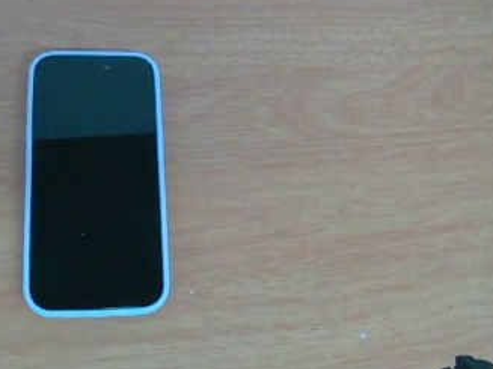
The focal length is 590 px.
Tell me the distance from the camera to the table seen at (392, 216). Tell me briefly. Around 35 cm.
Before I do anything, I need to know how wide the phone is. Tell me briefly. Looks like 8 cm.
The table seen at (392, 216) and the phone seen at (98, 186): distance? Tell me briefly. It comes to 18 cm.
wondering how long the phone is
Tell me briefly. Roughly 15 cm.
